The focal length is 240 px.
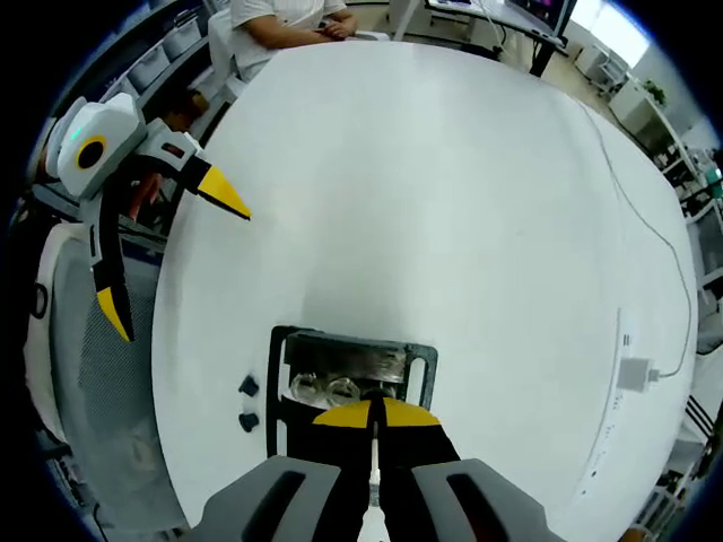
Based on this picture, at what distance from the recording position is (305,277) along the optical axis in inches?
7.68

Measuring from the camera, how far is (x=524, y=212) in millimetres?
200

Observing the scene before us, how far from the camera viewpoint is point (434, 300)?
189mm

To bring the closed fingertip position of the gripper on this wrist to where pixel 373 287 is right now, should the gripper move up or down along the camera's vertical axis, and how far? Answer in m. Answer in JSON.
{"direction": "up", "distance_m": 0.061}

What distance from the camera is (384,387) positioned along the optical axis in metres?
0.14

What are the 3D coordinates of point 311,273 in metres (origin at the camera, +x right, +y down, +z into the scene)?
(-0.051, -0.010, 0.195)

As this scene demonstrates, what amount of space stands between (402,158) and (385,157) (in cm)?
1.7

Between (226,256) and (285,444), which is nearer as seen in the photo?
(285,444)

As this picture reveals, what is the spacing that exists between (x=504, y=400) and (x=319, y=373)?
6.30 inches

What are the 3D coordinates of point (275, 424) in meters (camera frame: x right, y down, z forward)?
(-0.085, 0.119, 0.170)

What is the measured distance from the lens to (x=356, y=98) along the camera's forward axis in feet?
0.76

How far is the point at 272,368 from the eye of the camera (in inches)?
7.02

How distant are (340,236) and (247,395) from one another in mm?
166

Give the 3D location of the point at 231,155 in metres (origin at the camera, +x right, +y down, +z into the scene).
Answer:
(-0.173, -0.160, 0.223)

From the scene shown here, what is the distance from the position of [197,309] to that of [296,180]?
165 mm

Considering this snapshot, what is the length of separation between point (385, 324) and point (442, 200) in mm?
122

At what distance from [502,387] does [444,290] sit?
0.10 metres

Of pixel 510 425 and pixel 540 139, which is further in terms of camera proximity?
pixel 540 139

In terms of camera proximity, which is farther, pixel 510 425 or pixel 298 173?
pixel 298 173

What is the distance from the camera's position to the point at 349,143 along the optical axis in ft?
0.71

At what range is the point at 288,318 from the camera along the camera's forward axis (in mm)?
190

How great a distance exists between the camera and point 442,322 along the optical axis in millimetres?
186

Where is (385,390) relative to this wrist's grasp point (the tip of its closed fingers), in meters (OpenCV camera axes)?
(0.004, 0.001, 0.009)

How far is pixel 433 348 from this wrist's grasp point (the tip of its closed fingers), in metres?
0.07

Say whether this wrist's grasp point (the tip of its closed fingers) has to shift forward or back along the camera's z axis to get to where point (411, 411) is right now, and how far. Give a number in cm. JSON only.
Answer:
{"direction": "back", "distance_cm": 3.4}
